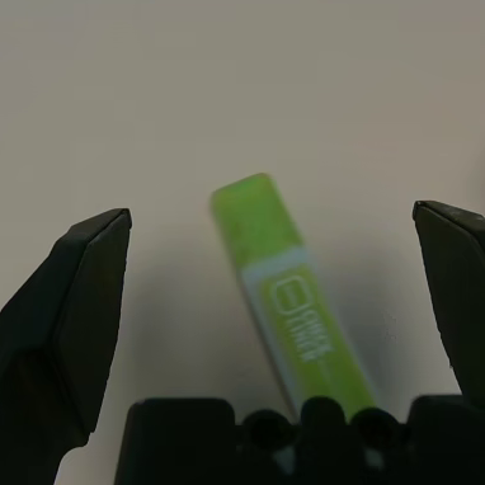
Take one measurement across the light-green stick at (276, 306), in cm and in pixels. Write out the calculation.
Real span: about 2.4 cm
Endpoints: (252, 318), (319, 287)
Span in the image = sqrt((319 - 252)^2 + (318 - 287)^2) = 74 px
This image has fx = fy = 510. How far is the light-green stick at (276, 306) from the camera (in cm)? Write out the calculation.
Depth = focal length * real span / span in the image = 510 * 2.4 / 74 = 16.5 cm
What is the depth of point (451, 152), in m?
0.191
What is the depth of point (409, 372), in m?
0.154
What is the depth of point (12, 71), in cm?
23.8
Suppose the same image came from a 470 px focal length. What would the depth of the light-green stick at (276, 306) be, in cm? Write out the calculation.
Depth = focal length * real span / span in the image = 470 * 2.4 / 74 = 15.2 cm
